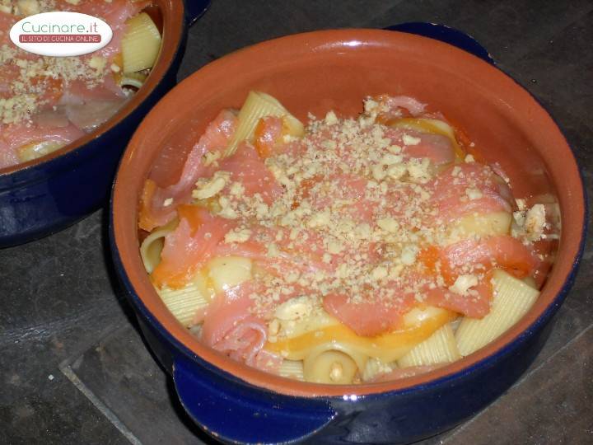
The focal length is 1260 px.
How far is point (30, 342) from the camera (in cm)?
50.2
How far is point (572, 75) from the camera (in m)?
0.579
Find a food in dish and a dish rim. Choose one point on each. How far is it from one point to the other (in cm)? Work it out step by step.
Food in dish: at (343, 243), depth ≈ 45.0 cm
Dish rim: at (367, 388), depth ≈ 38.9 cm
Gap in the image plane ≈ 4.4 cm
Depth gap = 45.0 - 38.9 = 6.1 cm
Straight-line distance = √(gap in the image plane² + depth gap²) = √(4.4² + 6.1²) = 7.5 cm
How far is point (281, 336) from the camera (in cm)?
43.5
